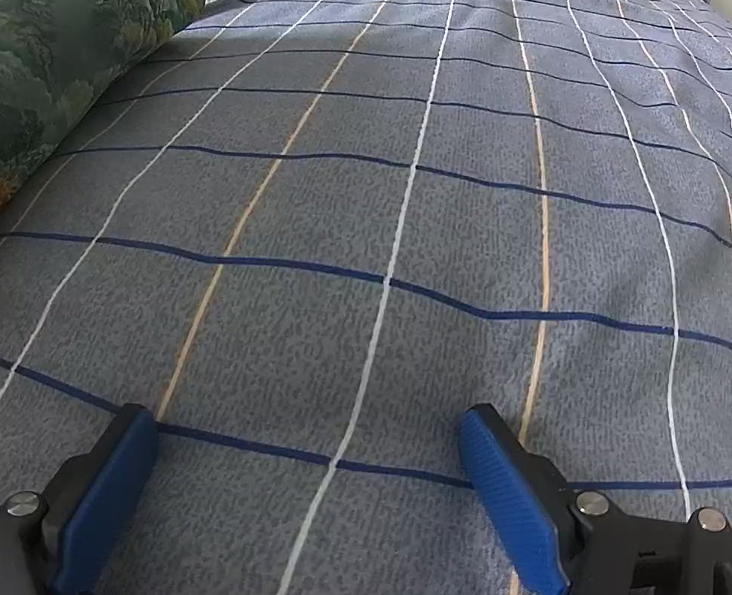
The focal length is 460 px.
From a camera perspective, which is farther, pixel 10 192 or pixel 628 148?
pixel 628 148

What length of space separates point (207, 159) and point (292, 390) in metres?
0.107

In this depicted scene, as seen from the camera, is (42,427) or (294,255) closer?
(42,427)

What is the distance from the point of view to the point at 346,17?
272 millimetres

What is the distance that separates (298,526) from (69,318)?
95 mm

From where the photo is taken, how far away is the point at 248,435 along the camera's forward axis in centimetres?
10.8

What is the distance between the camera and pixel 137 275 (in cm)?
13.5

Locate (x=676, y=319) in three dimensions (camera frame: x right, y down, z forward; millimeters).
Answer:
(106, 8, 131)

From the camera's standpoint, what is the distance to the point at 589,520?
0.227ft

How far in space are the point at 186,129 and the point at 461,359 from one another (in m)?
0.154

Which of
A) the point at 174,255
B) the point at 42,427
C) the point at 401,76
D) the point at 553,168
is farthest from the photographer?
the point at 401,76

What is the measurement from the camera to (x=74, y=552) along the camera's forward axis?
0.185ft

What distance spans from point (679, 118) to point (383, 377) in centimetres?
23.7

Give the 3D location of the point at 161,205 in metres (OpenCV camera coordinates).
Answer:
(-0.075, -0.034, 0.155)

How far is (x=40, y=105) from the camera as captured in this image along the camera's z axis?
151mm

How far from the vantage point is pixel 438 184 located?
0.165 m

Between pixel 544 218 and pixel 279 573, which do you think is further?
pixel 544 218

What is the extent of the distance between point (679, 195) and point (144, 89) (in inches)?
10.85

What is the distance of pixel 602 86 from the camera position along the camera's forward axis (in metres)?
0.226

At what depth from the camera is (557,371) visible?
12.1cm

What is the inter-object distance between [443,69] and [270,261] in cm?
15.8

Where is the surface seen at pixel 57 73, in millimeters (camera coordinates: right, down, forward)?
(-137, -103, 156)

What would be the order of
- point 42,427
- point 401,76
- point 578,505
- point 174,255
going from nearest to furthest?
1. point 578,505
2. point 42,427
3. point 174,255
4. point 401,76
